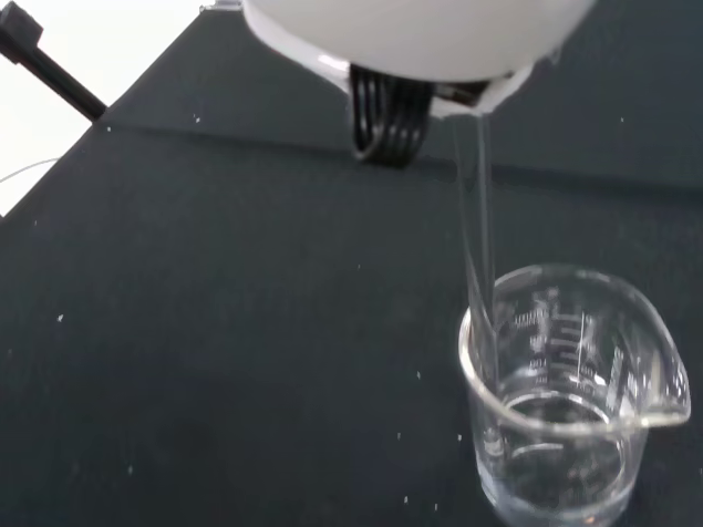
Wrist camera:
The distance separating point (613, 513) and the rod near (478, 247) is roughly 0.166 meters.
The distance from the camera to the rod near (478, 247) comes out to 0.390 meters.
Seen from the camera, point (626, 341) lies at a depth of 0.247 meters.
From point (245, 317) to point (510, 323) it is 0.175 meters.
